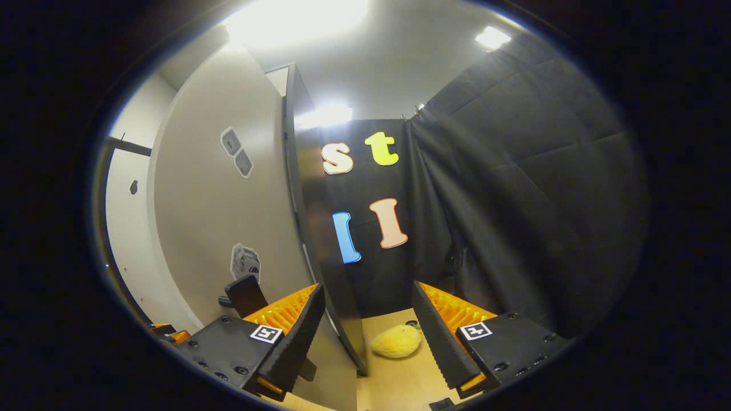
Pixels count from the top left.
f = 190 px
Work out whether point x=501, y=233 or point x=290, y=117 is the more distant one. The more distant is point x=501, y=233.
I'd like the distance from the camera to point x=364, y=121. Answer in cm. Somewhere near 116.9 cm.
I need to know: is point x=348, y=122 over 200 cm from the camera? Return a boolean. false
